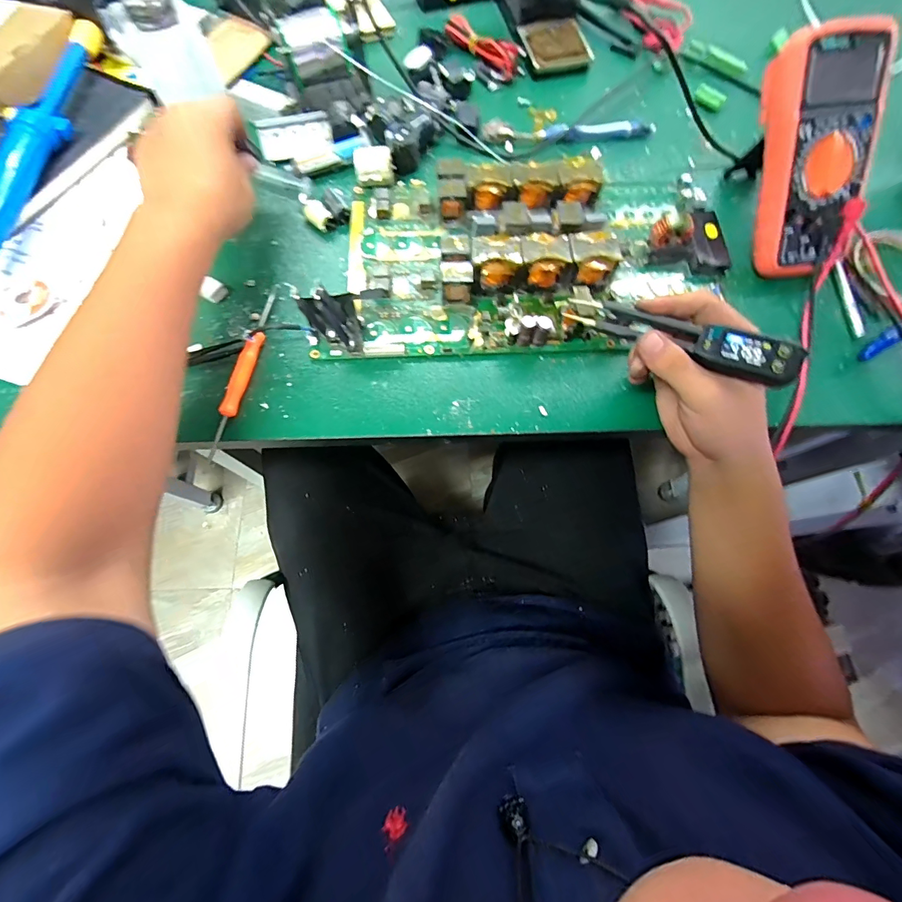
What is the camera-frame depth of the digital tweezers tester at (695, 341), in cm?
27.0
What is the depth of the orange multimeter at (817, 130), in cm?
33.7
